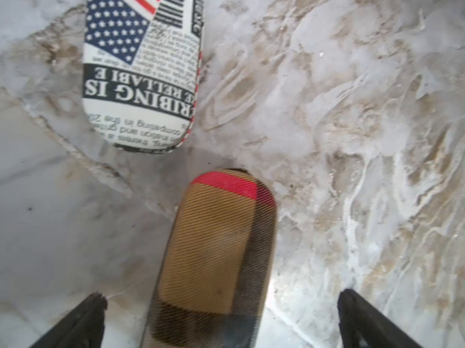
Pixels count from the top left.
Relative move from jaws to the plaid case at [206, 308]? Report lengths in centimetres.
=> left: 0.7 cm, down: 2.4 cm and forward: 1.5 cm
